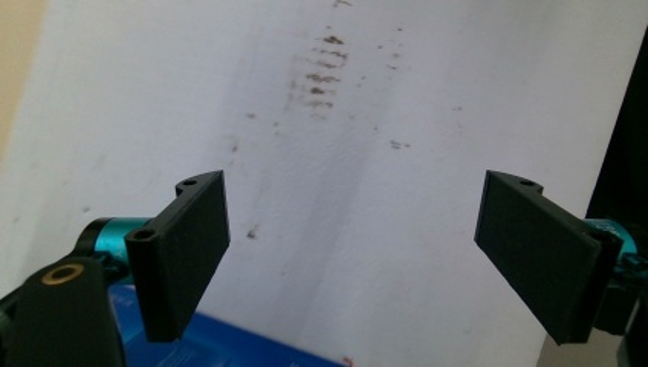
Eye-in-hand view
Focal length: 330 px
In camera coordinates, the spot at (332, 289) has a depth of 11 in.
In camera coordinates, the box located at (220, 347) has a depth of 11 in.
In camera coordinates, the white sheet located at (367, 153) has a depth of 11 in.
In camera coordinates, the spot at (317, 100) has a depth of 11 in.
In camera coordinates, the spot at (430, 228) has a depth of 11 in.
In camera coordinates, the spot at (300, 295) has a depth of 11 in.
